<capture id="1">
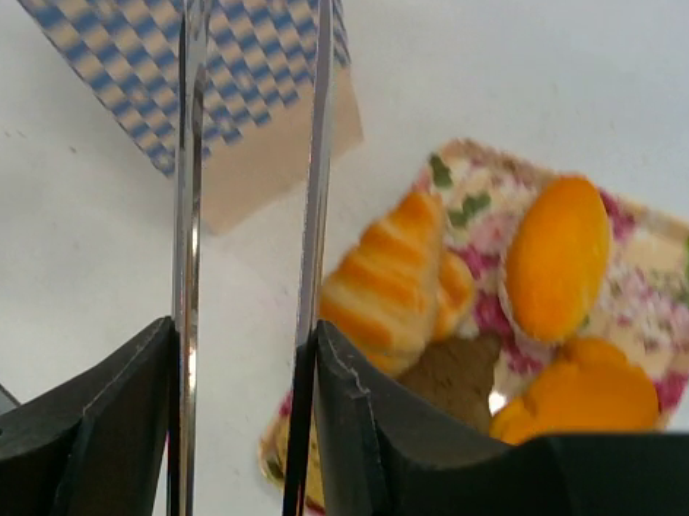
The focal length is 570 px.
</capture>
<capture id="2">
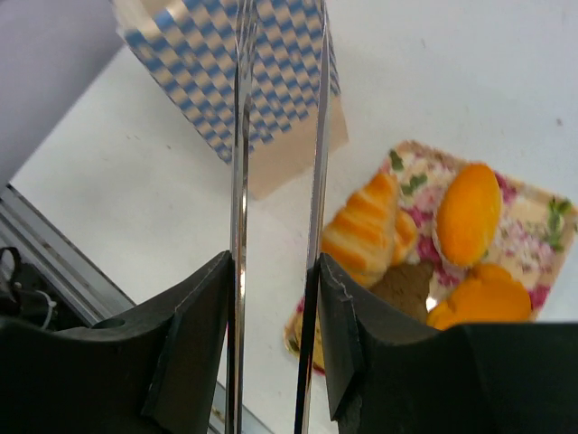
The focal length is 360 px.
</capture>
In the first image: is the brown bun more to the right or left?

right

